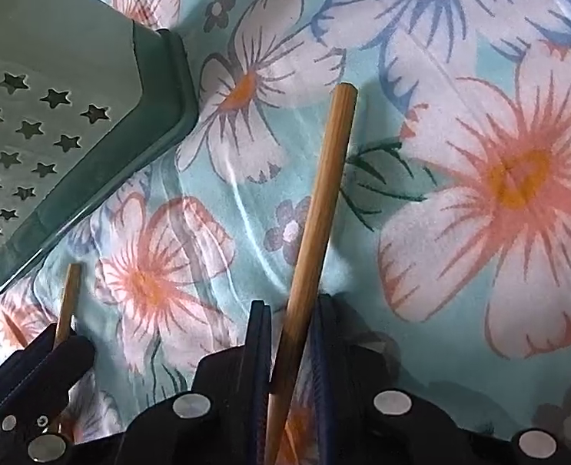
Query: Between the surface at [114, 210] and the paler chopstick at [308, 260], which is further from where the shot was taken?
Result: the surface at [114, 210]
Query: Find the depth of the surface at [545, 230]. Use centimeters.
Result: ~8.8 cm
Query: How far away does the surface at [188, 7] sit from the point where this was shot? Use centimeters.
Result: ~17.1 cm
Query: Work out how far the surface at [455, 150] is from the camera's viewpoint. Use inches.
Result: ~4.0 in
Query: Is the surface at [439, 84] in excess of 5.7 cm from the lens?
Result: yes
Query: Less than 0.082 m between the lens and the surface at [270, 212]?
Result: no
